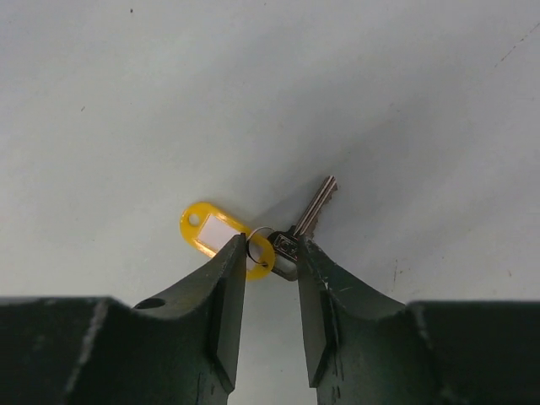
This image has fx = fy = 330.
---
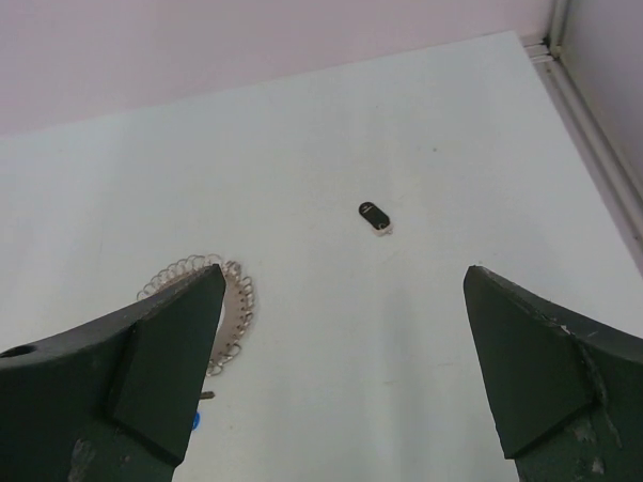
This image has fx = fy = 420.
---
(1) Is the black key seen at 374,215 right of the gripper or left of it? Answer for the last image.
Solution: right
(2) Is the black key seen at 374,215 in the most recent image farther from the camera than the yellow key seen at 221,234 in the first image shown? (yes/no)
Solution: Yes.
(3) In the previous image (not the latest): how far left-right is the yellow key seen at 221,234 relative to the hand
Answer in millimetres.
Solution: left: 23
